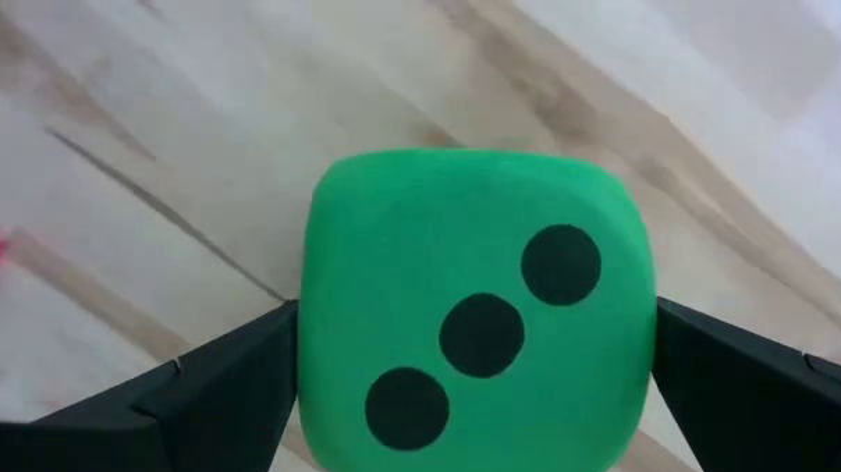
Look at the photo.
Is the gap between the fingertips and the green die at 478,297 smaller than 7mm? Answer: no
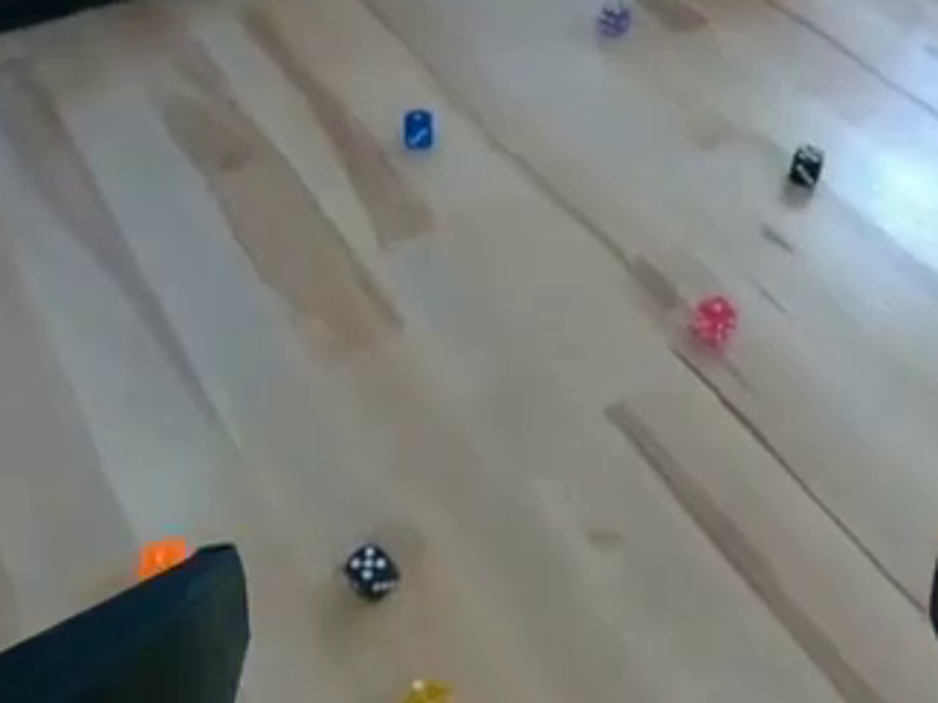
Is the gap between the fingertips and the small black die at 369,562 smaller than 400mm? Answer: yes
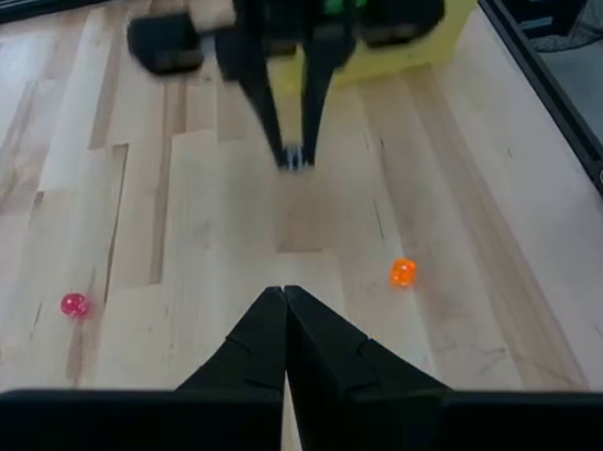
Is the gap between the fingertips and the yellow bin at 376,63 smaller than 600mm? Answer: yes
